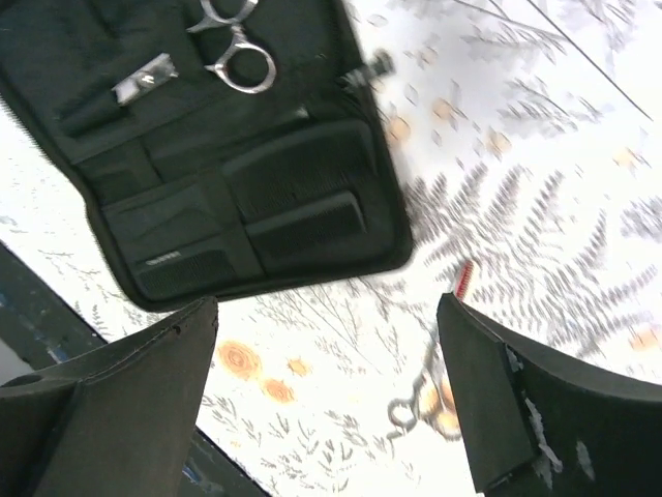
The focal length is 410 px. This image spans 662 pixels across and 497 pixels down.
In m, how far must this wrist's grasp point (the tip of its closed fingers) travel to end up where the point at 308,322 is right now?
0.148

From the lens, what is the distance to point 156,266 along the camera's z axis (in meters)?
0.296

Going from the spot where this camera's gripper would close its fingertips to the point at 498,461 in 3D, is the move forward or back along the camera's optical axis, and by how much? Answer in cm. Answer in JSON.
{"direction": "back", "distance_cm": 5.3}

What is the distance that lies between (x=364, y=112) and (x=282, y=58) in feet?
0.159

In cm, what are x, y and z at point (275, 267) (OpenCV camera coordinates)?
(-3.6, 0.9, 26.0)

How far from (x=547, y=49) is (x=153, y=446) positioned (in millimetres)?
215

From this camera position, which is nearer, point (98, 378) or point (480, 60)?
point (98, 378)

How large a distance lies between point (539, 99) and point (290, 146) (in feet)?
0.411

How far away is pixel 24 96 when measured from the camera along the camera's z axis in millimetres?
262

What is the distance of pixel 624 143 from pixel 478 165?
0.215 feet

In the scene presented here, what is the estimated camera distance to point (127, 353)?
0.090 meters

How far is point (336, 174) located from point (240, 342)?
0.561 feet

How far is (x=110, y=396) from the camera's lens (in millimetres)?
77

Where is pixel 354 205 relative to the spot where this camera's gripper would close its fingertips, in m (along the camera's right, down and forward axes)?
(0.014, -0.045, 0.075)

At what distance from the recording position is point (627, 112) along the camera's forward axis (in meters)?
0.184

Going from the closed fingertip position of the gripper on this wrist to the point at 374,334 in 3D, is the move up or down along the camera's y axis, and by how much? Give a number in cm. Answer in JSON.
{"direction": "down", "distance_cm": 3.7}

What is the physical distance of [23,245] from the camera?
1.138ft

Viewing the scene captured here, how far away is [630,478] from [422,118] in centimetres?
18.4

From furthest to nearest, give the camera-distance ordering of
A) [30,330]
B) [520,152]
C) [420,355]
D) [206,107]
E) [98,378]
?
[30,330], [420,355], [206,107], [520,152], [98,378]

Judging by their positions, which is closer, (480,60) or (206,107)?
(480,60)

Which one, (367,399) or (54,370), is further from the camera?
(367,399)

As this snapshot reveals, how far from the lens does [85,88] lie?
24.8 centimetres

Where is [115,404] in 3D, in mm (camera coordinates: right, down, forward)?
(-42, 30, 79)

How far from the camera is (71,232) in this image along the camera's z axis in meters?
0.323

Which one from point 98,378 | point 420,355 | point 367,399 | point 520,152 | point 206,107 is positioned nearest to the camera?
point 98,378

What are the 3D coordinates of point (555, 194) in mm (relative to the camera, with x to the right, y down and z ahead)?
(116, -30, 208)

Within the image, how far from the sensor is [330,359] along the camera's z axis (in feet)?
0.995
